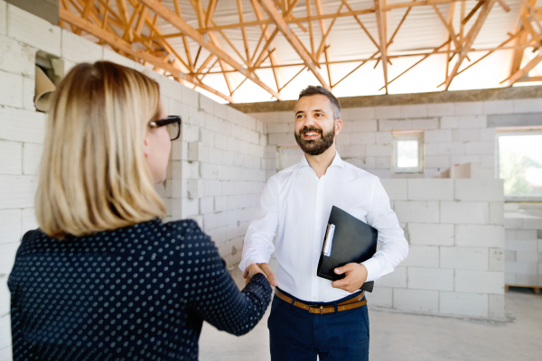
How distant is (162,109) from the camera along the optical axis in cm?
76

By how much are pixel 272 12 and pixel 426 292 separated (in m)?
3.57

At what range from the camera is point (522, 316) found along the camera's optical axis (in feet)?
12.3

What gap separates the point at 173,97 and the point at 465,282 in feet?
13.3

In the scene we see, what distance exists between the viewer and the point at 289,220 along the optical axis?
61.9 inches

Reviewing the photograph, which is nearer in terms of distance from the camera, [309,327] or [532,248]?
[309,327]

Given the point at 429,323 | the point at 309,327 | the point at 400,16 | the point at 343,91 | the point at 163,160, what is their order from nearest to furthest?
the point at 163,160, the point at 309,327, the point at 429,323, the point at 400,16, the point at 343,91

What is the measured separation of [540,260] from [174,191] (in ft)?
15.8

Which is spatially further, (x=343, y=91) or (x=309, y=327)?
(x=343, y=91)

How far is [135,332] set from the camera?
638 millimetres

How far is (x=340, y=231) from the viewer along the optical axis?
1345 mm

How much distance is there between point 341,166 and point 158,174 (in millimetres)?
1048

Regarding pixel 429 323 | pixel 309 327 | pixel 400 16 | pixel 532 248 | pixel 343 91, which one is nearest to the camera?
pixel 309 327

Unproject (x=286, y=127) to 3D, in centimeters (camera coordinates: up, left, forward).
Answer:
(117, -35, 771)

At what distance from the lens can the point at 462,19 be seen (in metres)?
5.38

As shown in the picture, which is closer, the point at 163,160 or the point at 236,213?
the point at 163,160

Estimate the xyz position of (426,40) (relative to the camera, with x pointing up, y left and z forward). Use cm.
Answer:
(268, -297, 662)

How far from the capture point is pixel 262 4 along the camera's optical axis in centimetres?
377

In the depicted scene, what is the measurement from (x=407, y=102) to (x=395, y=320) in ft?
16.4

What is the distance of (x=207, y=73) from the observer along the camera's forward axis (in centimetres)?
748

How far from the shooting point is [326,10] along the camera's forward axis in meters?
6.34

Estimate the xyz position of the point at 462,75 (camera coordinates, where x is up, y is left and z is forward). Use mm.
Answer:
(2191, -3996, 7234)

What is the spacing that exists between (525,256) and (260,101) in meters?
5.94
